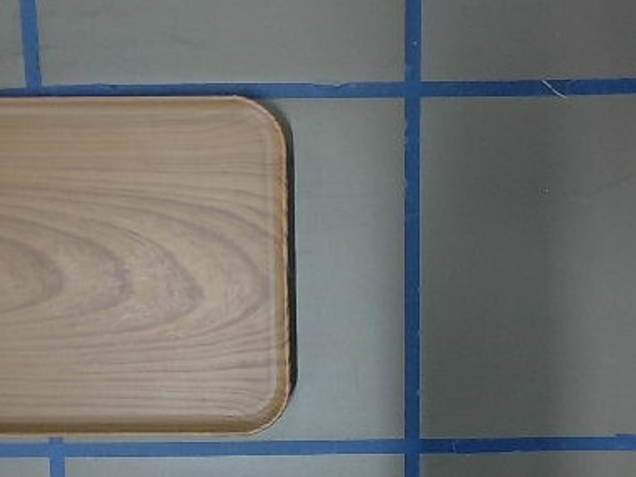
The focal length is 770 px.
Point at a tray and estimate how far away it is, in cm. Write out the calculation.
Position in the image: (50, 265)
Edge pixels: (56, 98), (56, 432)
Apparent span = 432 − 98 = 334 px
Physical span ≈ 22.4 cm
Distance = focal length × physical span / apparent span = 770 × 22.4 / 334 = 51.6 cm
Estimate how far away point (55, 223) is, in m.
0.505
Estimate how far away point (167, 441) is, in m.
0.525
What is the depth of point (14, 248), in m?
0.507
